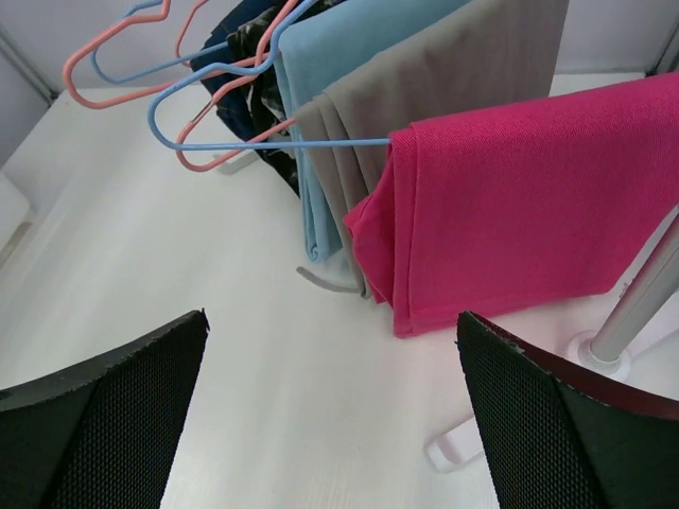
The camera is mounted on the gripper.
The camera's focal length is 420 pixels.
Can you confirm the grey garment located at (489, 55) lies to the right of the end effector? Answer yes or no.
yes
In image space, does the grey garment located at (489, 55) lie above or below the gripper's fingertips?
above
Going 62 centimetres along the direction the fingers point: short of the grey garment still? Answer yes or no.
no
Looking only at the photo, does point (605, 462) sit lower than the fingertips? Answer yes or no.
yes
